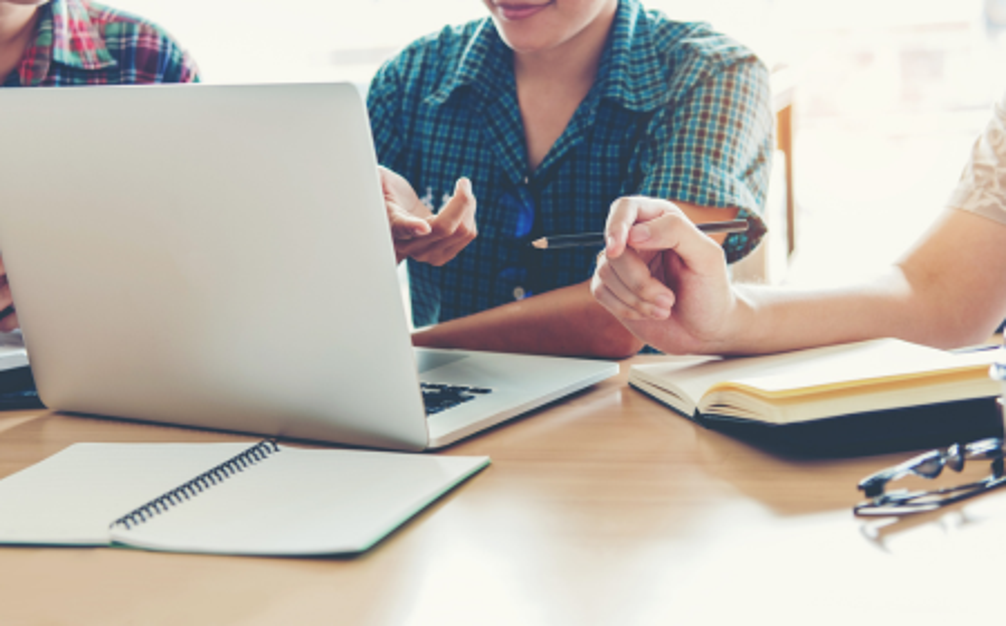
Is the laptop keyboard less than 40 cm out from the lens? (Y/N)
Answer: N
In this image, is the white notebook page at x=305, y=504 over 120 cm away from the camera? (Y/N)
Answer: N
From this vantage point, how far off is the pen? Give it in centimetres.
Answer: 83.1
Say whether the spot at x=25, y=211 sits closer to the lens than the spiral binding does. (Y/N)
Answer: N
